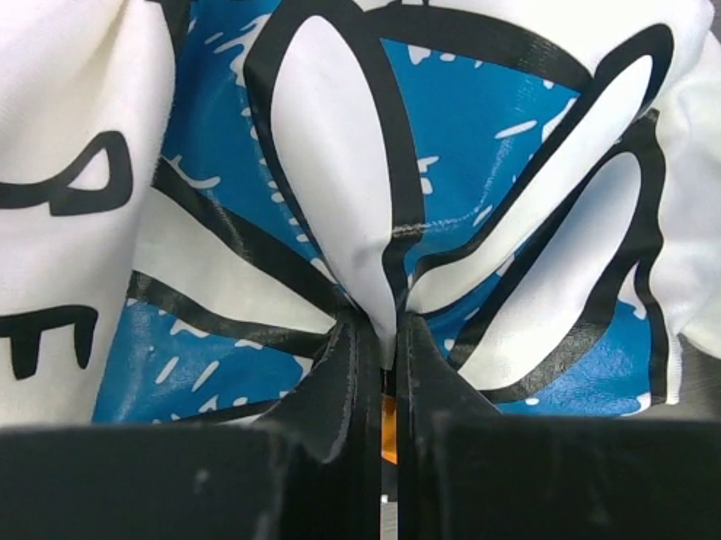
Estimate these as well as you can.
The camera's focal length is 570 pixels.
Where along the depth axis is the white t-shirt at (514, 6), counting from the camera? 11.7 centimeters
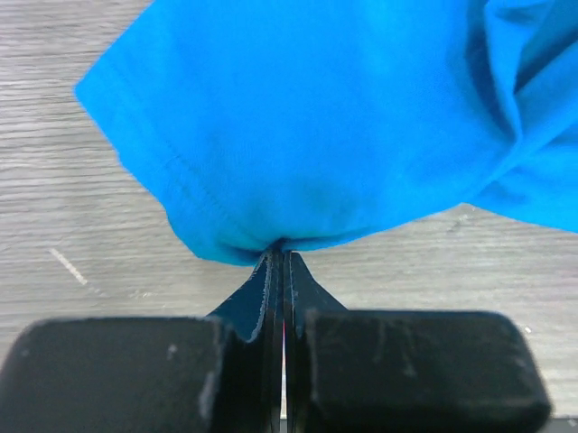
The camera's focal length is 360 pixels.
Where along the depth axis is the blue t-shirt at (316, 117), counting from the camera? 14.7 centimeters
